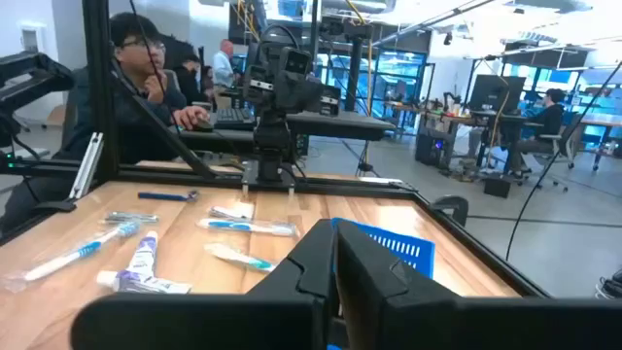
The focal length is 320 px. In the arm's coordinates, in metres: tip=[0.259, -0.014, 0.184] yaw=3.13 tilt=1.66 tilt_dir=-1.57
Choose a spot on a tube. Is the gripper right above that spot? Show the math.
Tube: pixel (144, 258)
Where the gripper would land: below the image
Gap right in the image ~ -0.207 m
Gap up in the image ~ 0.265 m
Image right, in the arm's axes = (cos(yaw), sin(yaw)) = (cos(3.13), sin(3.13)) = (-1.000, 0.012)
Image up, in the arm's axes = (-sin(yaw), cos(yaw)) = (-0.012, -1.000)
Move = gap right * image right + gap up * image up = -0.207 * (-1.000, 0.012) + 0.265 * (-0.012, -1.000) = (0.204, -0.267) m
Target = tip + move = (0.259, -0.014) + (0.204, -0.267) = (0.463, -0.281) m
Length of the move = sqrt(0.204**2 + (-0.267)**2) = 0.336 m
Lined up (within 0.02 m)? 0.336 >= 0.02, so no
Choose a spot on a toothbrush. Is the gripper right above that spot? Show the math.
Toothbrush: pixel (69, 258)
Where the gripper would land: below the image
Gap right in the image ~ -0.304 m
Gap up in the image ~ 0.262 m
Image right, in the arm's axes = (cos(yaw), sin(yaw)) = (cos(3.13), sin(3.13)) = (-1.000, 0.012)
Image up, in the arm's axes = (-sin(yaw), cos(yaw)) = (-0.012, -1.000)
Move = gap right * image right + gap up * image up = -0.304 * (-1.000, 0.012) + 0.262 * (-0.012, -1.000) = (0.301, -0.266) m
Target = tip + move = (0.259, -0.014) + (0.301, -0.266) = (0.560, -0.280) m
Length of the move = sqrt(0.301**2 + (-0.266)**2) = 0.402 m
Lined up (within 0.02 m)? 0.402 >= 0.02, so no
